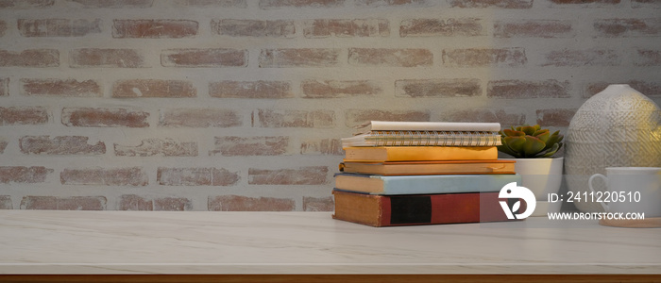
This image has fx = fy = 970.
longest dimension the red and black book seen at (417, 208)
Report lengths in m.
0.245 metres
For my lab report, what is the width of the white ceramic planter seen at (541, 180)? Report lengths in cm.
8.0 centimetres
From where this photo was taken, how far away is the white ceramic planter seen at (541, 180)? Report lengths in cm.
138.9 centimetres
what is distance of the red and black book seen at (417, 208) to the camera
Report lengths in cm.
125.7 centimetres
